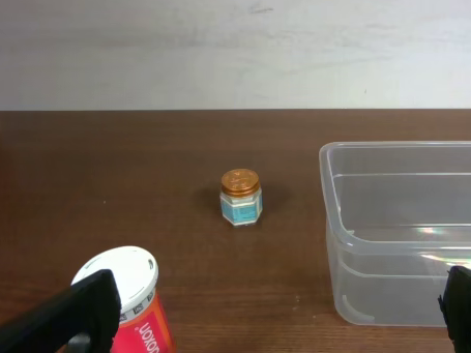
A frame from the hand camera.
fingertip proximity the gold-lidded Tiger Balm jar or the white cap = white cap
